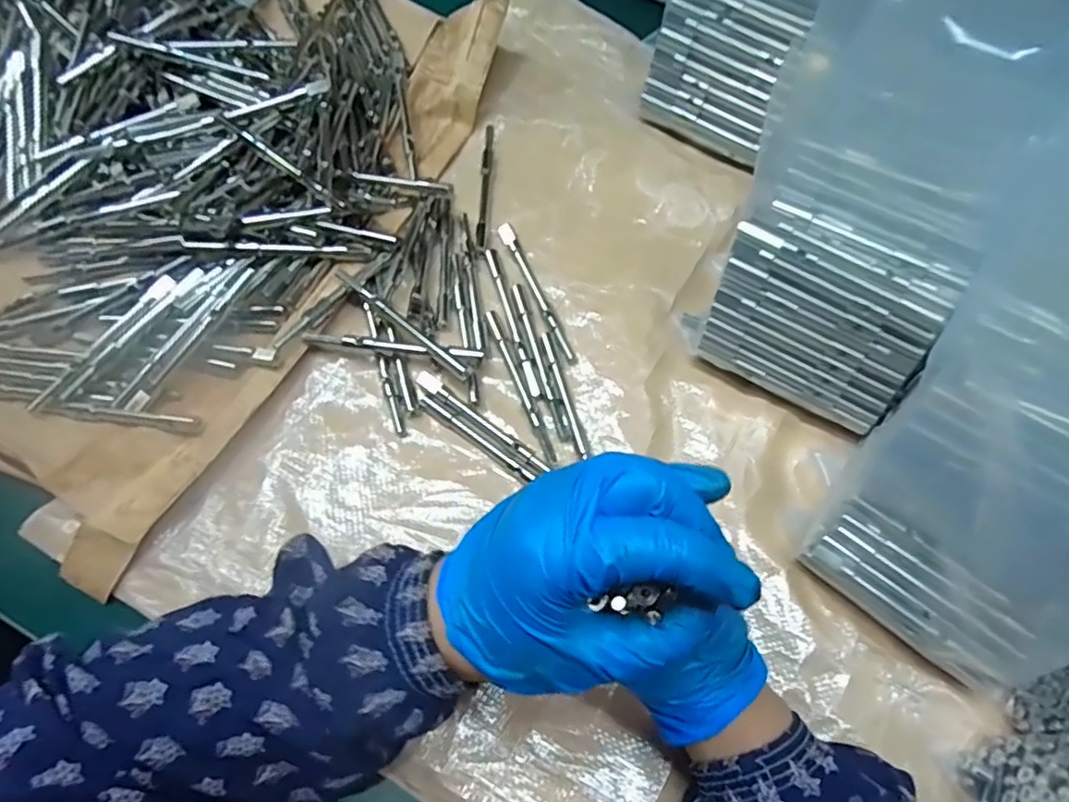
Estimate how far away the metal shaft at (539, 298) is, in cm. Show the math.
Opposite edges: (502, 224), (571, 364)
Real span ≈ 10.4 cm
Span in the image = √((571 - 502)² + (364 - 224)²) = 156 px
Focal length ≈ 600 px
Depth = focal length · real span / span in the image = 600 · 10.4 / 156 = 40.0 cm
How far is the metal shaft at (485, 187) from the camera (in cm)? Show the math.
Opposite edges: (491, 124), (479, 250)
Real span ≈ 9.0 cm
Span in the image = √((491 - 479)² + (250 - 124)²) = 127 px
Depth = focal length · real span / span in the image = 600 · 9.0 / 127 = 42.5 cm
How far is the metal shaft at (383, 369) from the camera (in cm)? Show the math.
Opposite edges: (369, 306), (400, 436)
Real span ≈ 8.5 cm
Span in the image = √((400 - 369)² + (436 - 306)²) = 134 px
Depth = focal length · real span / span in the image = 600 · 8.5 / 134 = 38.1 cm
